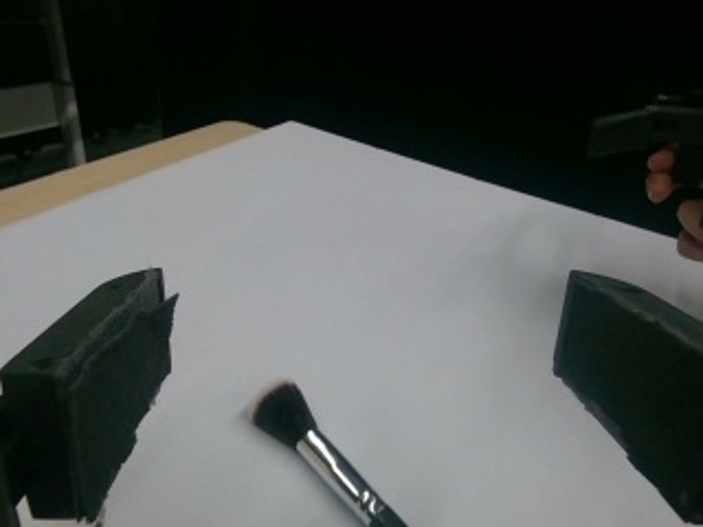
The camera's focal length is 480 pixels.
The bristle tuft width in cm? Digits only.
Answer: 2.7
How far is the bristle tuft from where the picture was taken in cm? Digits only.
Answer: 23.0
